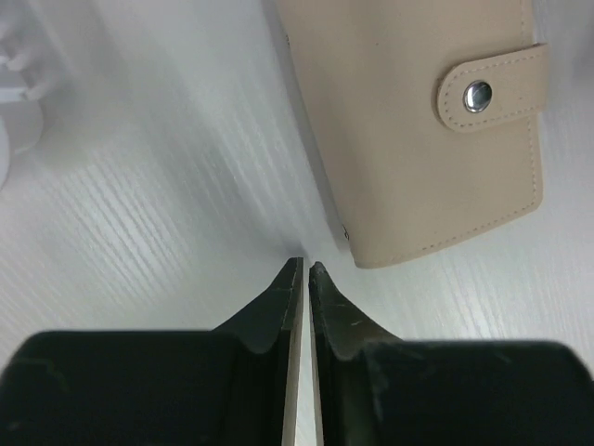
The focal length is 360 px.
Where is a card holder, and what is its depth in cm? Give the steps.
Pixel: (423, 92)
Edges: (316, 137), (546, 75)
Size in pixels = sqrt((546 - 316)^2 + (137 - 75)^2) = 238 px
Actual size: about 8.0 cm
Depth = focal length * actual size / size in pixels = 360 * 8.0 / 238 = 12.1 cm
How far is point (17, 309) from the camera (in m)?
0.150
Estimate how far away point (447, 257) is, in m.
0.163
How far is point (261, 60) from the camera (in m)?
0.126
